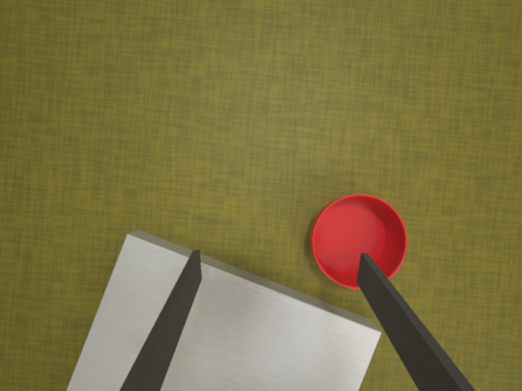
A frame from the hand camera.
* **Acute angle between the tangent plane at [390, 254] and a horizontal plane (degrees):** 79 deg
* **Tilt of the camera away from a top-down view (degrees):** 1 deg
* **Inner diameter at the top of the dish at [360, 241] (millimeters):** 56 millimeters
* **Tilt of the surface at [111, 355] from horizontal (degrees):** 0 deg
